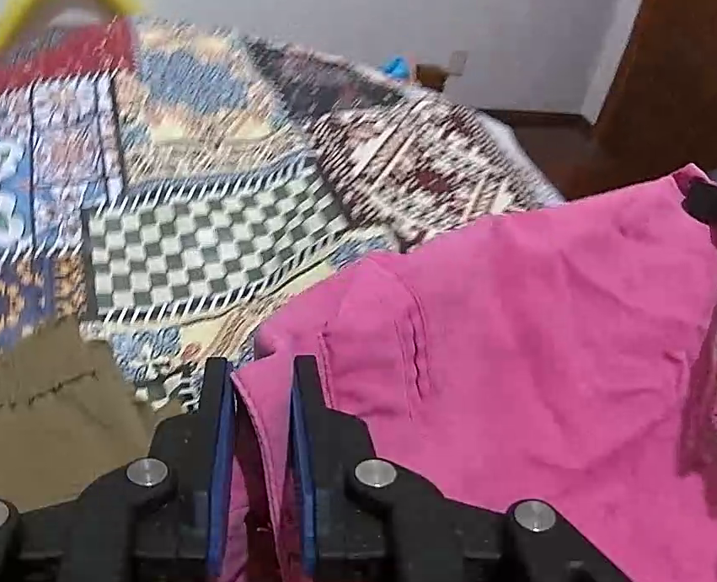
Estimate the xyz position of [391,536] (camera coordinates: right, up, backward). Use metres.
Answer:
(0.006, -0.036, -0.070)

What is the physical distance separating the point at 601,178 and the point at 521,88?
491 millimetres

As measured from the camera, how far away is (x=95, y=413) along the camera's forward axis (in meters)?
0.253

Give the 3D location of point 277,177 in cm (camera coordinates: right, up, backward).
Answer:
(-7.0, 10.0, -44.4)

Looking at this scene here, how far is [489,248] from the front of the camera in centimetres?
20.8

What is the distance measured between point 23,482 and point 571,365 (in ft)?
0.863

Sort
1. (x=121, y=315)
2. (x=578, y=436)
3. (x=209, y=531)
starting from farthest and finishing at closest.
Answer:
1. (x=121, y=315)
2. (x=578, y=436)
3. (x=209, y=531)

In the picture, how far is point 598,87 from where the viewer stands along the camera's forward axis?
2039 millimetres

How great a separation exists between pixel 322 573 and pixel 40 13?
138.1cm

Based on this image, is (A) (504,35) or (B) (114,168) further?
(A) (504,35)

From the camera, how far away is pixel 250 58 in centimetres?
57.5

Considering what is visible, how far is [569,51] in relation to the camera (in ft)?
6.155

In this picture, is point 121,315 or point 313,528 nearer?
point 313,528

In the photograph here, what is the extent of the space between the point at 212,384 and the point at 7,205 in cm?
36.2

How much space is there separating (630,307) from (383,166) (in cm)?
27.1

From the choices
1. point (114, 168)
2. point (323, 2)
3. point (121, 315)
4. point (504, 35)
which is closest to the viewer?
point (121, 315)

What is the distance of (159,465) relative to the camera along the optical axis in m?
0.077

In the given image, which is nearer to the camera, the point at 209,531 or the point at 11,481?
the point at 209,531

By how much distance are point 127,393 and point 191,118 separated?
28.2 centimetres

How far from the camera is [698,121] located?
160.5 centimetres

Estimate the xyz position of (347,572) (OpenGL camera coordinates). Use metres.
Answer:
(0.000, -0.042, -0.070)

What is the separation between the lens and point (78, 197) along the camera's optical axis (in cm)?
38.1

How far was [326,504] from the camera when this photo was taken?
76mm
